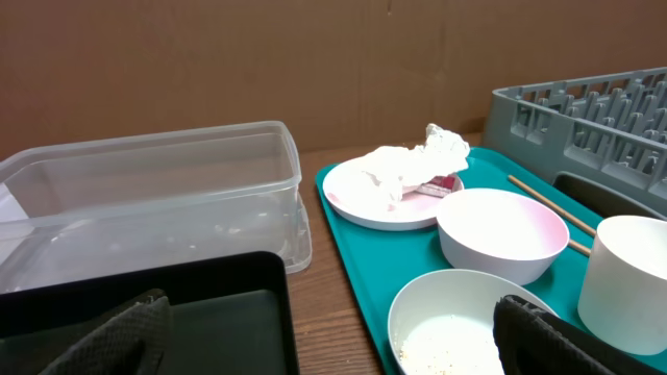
gripper nearer the white bowl near column 503, row 233 vs the small white cup: The small white cup
